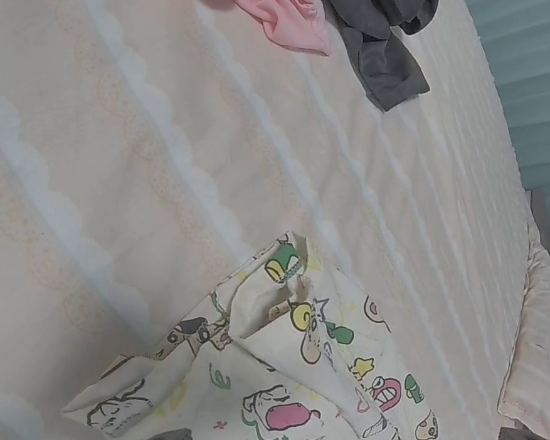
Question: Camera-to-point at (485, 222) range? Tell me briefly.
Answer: I'd say 591 millimetres.

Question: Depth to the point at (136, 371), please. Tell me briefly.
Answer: Somewhere near 135 millimetres.

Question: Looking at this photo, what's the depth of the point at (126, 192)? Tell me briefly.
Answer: 176 millimetres or so.

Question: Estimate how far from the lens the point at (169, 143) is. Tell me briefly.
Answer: 197 millimetres, roughly.

